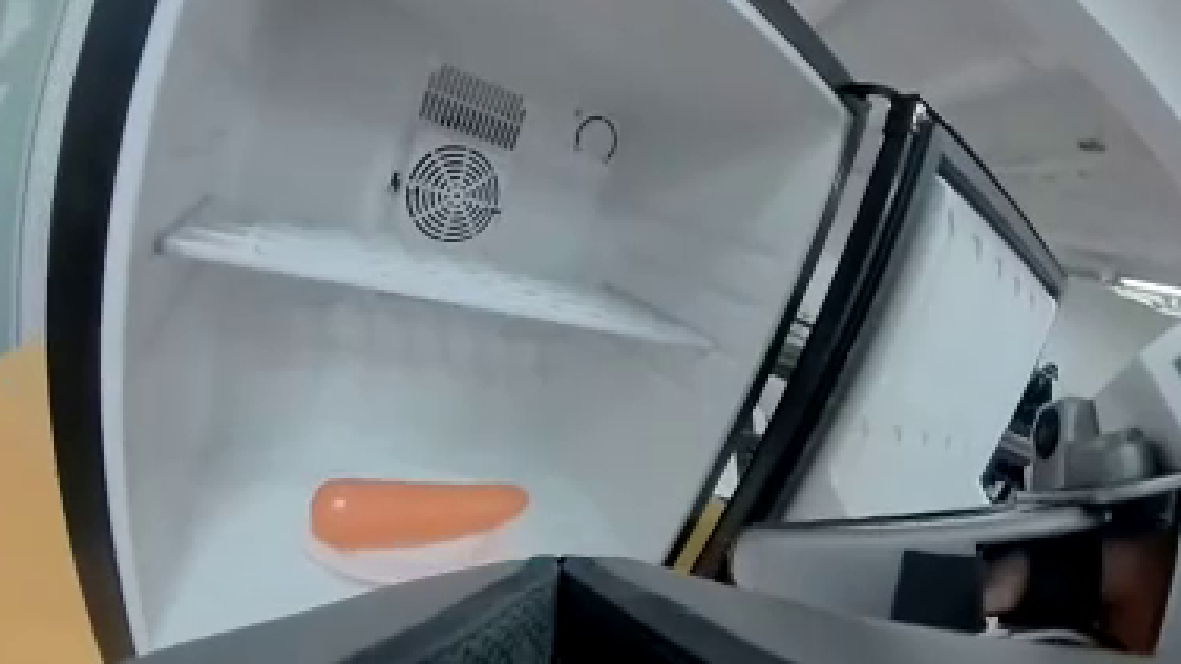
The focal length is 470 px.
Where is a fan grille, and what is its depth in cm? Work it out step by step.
Pixel: (448, 196)
Edge pixels: (436, 146), (468, 241)
Size in the image = sqrt((468 - 436)**2 + (241 - 146)**2) = 100 px
Actual size ~ 8.4 cm
Distance = focal length * actual size / size in the image = 470 * 8.4 / 100 = 39.5 cm
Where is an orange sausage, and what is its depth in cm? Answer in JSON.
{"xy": [414, 514], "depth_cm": 32.0}
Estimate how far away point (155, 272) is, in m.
0.161
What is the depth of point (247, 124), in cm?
28.2
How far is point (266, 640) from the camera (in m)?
0.064
